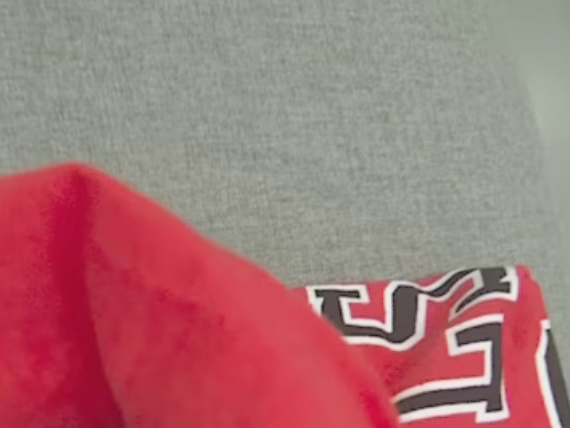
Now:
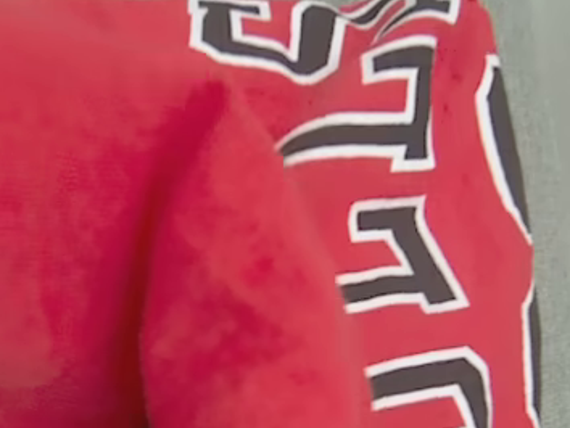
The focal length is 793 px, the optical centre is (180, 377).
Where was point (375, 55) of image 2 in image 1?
[457, 330]
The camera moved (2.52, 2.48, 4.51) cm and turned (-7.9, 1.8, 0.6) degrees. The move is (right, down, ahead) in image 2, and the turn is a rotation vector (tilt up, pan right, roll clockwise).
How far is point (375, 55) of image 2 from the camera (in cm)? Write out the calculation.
In image 1: (457, 330)
Lens distortion: small
Corrected for the turn = (457, 330) rotated by (7.9, -1.8, -0.6) degrees = (433, 217)
Parallax in y = 217 - 55 = 162 px
Pixels from centre = 217 - 377 = -160 px
Depth = (focal length * move down - pixels from centre * move ahead) / parallax = (793 * 2.48 - (-160) * 4.51) / 162 = (1966.64 - (-721.6)) / 162 = 2688.24 / 162 = 16.6 cm
